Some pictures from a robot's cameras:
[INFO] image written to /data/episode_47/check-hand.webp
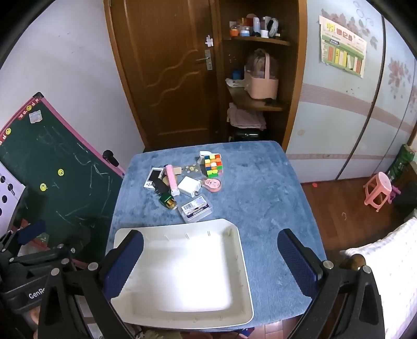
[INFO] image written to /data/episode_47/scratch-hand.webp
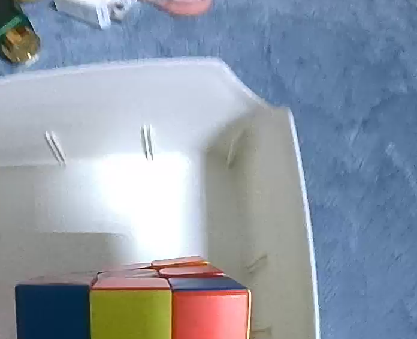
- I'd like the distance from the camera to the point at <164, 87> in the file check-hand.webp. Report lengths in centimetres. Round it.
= 118
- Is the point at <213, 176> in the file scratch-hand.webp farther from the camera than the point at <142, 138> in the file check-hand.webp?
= nope
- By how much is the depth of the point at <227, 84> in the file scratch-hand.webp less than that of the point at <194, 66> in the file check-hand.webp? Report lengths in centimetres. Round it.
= 86
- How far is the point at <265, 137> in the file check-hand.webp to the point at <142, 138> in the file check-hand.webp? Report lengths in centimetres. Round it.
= 123
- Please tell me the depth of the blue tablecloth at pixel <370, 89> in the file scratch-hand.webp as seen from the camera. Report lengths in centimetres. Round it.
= 29
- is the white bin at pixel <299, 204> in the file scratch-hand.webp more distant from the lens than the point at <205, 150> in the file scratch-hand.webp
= nope
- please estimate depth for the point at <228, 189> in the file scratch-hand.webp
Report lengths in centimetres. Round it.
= 23
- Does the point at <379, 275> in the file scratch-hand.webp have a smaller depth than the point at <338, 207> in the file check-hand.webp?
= yep
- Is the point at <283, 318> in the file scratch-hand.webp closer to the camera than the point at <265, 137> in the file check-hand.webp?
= yep
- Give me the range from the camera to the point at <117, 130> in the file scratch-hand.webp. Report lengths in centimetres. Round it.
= 21
